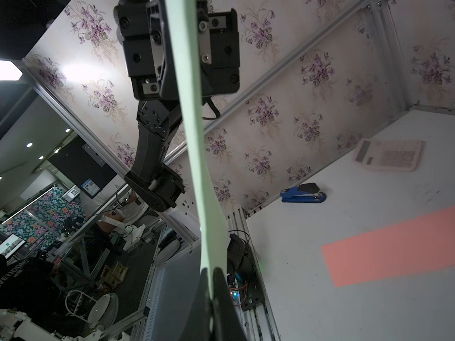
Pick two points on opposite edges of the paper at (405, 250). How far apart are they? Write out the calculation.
Physical size ~ 10.8 cm
Endpoints: (399, 223), (411, 273)
Size in the image = sqrt((411 - 399)**2 + (273 - 223)**2) = 51 px
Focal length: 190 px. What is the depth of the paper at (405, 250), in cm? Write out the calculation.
Distance from the camera = focal length * physical size / size in the image = 190 * 10.8 / 51 = 40.2 cm
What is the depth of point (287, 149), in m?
0.81
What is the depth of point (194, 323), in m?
0.06
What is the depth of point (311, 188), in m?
0.63
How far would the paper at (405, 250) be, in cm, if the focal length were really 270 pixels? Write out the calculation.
Distance from the camera = focal length * physical size / size in the image = 270 * 10.8 / 51 = 57.2 cm
